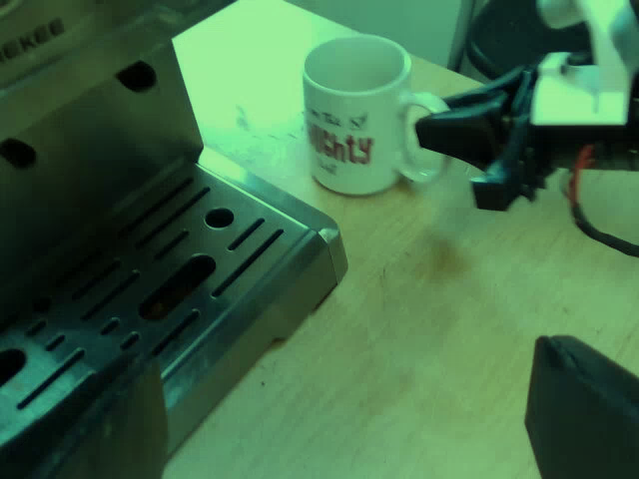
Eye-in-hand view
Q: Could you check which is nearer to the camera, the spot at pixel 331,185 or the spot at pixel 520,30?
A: The spot at pixel 331,185
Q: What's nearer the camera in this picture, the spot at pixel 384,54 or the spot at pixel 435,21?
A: The spot at pixel 384,54
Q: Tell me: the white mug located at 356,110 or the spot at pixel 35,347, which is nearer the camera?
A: The spot at pixel 35,347
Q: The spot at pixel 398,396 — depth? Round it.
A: 38cm
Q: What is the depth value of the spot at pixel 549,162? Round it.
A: 37cm
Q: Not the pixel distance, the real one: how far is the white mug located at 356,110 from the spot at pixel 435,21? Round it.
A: 101cm
